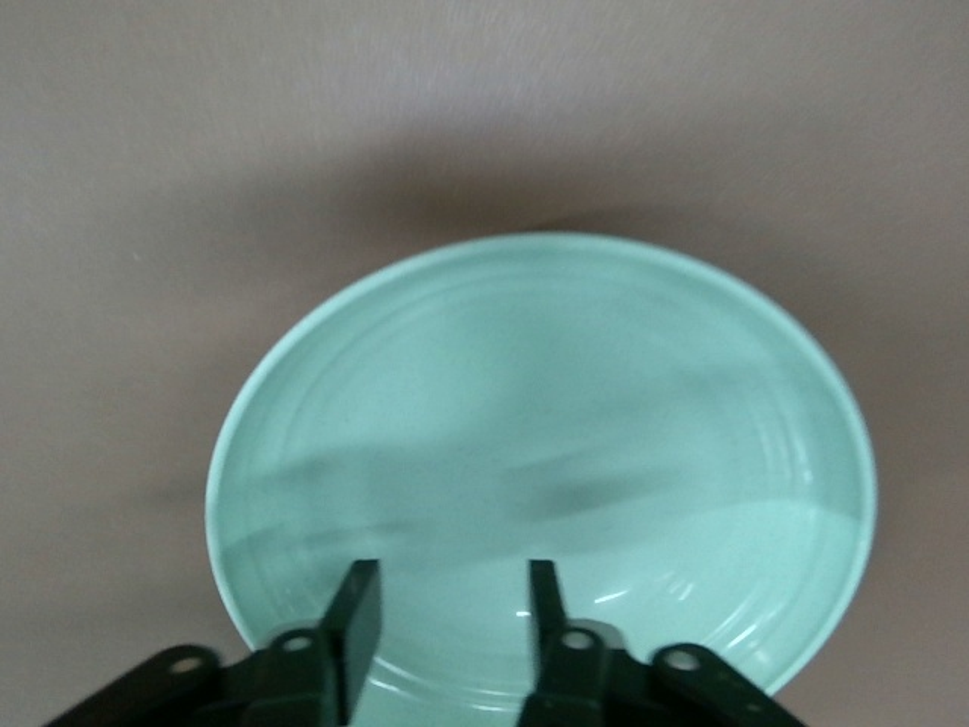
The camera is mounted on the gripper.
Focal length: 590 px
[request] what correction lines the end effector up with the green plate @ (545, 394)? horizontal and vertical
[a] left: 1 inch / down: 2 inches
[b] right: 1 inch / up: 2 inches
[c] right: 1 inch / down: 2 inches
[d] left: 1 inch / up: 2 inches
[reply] b
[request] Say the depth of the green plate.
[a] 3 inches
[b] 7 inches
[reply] b
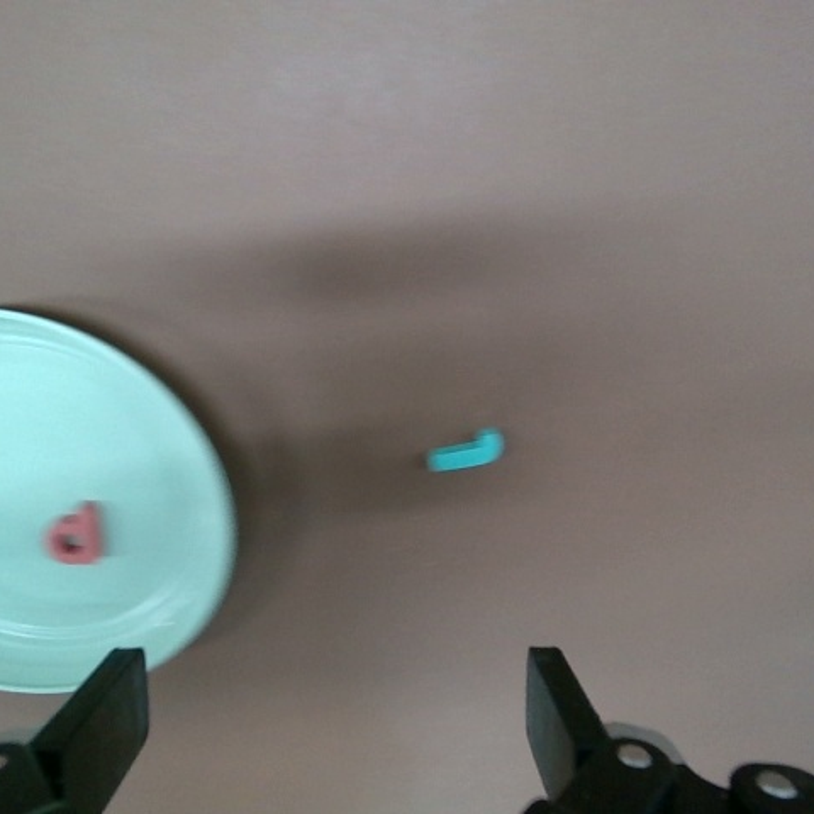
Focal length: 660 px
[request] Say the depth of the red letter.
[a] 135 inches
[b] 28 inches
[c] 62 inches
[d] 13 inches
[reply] d
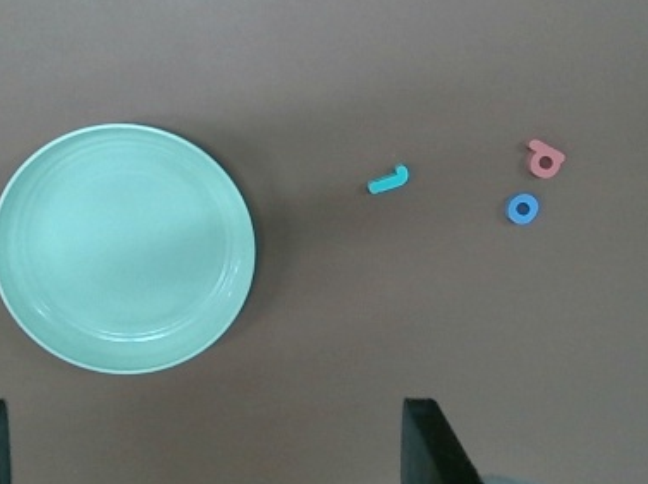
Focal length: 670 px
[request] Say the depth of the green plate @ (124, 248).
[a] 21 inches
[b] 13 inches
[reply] a
